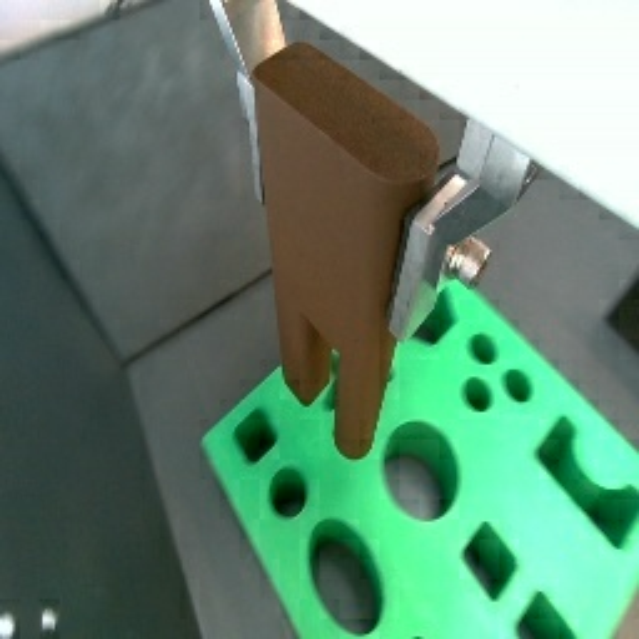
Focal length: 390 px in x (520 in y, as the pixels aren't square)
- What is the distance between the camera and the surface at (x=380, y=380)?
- The depth is 0.177 metres.
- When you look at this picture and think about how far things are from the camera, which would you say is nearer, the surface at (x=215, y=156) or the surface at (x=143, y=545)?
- The surface at (x=143, y=545) is closest.
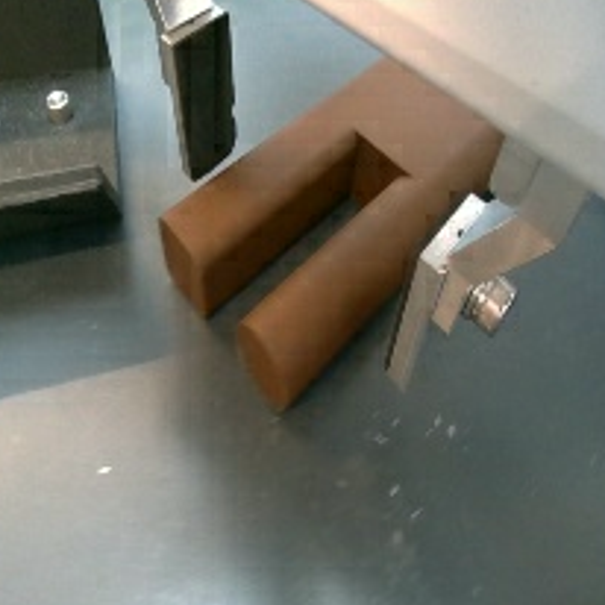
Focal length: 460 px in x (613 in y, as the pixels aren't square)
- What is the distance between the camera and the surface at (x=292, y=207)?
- The depth is 0.163 metres.
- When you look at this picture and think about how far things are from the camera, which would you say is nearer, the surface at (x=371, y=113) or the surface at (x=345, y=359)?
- The surface at (x=345, y=359) is closest.
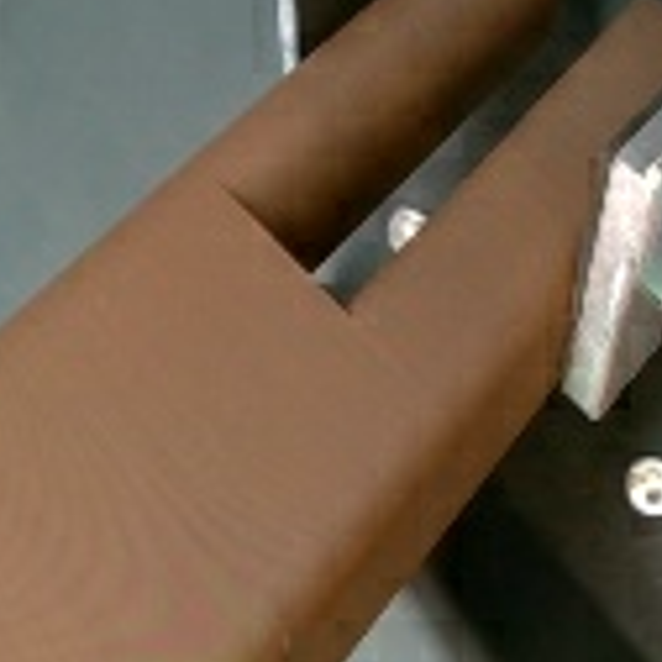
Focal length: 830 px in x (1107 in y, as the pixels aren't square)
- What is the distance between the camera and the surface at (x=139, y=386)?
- The depth is 0.116 metres.
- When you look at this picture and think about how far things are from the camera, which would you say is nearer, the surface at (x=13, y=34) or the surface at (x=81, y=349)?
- The surface at (x=81, y=349) is closest.
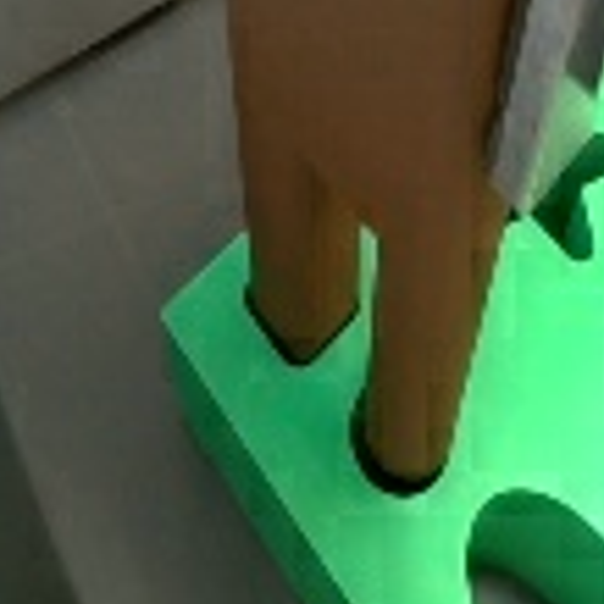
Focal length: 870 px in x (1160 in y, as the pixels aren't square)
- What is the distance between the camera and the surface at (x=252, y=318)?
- The depth is 0.245 metres.
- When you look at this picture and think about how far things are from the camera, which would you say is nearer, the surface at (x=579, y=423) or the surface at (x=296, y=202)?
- The surface at (x=296, y=202) is closest.
